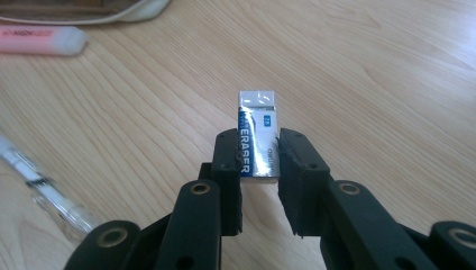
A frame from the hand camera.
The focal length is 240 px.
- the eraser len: 3 centimeters.
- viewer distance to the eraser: 9 centimeters.
